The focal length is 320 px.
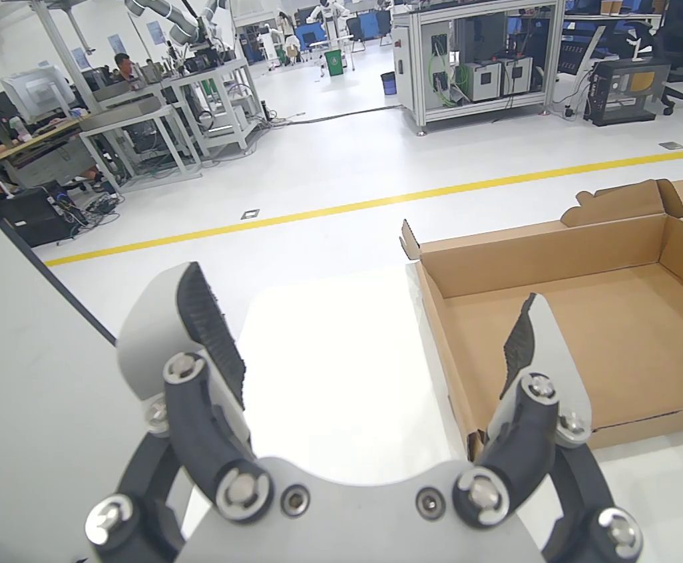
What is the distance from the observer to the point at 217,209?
249.4 cm

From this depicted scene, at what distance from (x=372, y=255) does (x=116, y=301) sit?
4.786 ft

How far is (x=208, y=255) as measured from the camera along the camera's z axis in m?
2.010

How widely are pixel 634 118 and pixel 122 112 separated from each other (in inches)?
175.47

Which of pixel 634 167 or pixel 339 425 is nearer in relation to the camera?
pixel 339 425

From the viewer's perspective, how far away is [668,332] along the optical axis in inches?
11.56

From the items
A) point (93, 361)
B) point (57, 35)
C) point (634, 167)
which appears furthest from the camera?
point (57, 35)

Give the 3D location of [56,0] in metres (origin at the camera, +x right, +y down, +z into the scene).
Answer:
(-2.845, -2.782, 2.947)

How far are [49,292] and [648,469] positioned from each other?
0.698m

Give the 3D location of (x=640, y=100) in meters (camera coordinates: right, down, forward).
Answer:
(2.341, -1.427, 2.200)

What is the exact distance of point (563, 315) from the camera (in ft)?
1.127

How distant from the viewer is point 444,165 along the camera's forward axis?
2297 mm

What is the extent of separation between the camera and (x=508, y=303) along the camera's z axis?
1.233 feet

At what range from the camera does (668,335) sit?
0.957 ft

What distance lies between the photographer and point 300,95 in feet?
16.297

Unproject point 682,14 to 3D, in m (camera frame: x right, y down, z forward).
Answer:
(2.629, -2.081, 1.976)

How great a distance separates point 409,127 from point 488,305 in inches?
121.86

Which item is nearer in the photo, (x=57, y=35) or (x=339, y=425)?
(x=339, y=425)

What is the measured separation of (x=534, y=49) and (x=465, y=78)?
28.04 inches

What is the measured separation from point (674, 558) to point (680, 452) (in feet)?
0.270

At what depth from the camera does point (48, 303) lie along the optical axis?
0.438m

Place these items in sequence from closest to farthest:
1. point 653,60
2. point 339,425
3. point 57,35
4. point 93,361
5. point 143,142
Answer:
point 339,425, point 93,361, point 653,60, point 57,35, point 143,142
